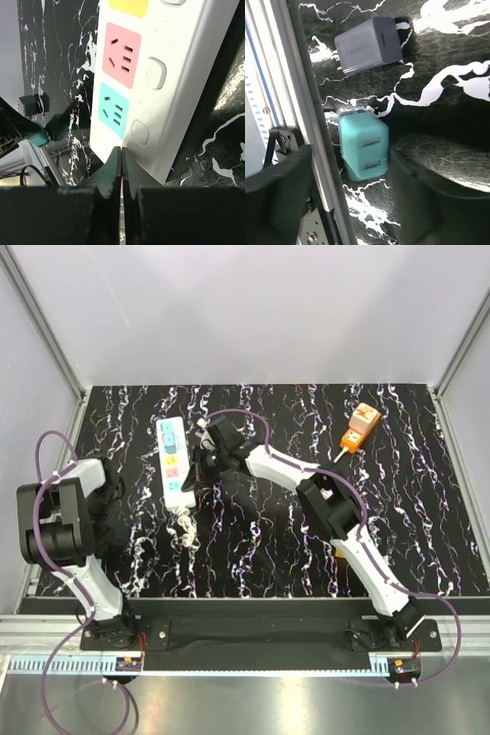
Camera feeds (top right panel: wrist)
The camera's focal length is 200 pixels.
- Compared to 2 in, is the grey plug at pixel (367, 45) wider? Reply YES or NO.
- NO
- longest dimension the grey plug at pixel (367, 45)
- 1.7 in
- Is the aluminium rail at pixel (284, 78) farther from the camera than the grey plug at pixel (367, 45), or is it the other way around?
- the aluminium rail
